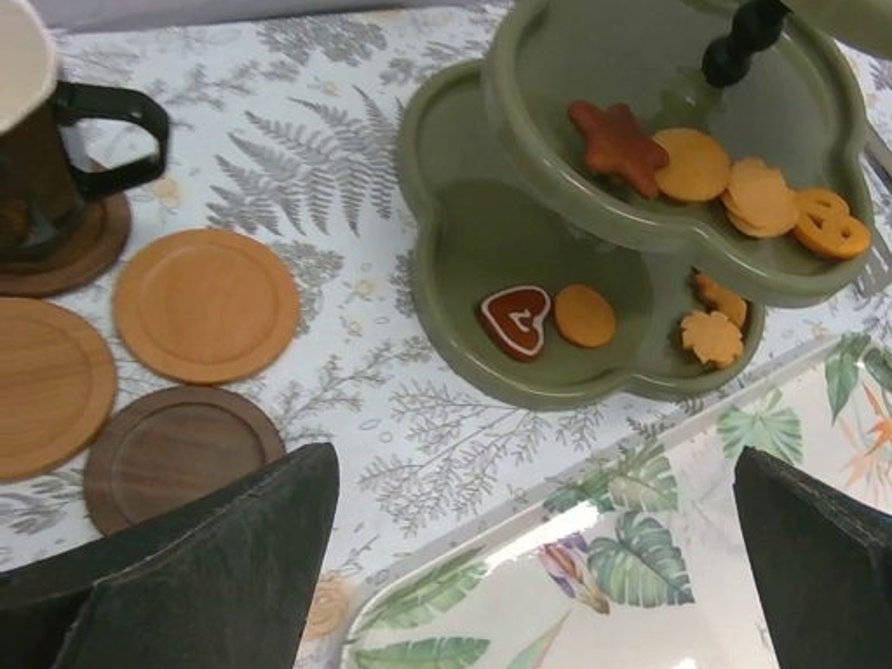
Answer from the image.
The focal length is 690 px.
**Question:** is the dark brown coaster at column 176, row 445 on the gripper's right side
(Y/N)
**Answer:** N

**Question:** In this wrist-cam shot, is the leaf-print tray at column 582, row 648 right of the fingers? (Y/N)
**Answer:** Y

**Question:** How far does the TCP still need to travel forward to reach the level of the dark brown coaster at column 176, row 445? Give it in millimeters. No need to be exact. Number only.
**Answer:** 106

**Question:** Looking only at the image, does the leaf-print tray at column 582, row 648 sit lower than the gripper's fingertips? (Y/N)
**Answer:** Y

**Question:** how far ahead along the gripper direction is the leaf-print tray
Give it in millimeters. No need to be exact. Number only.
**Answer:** 43

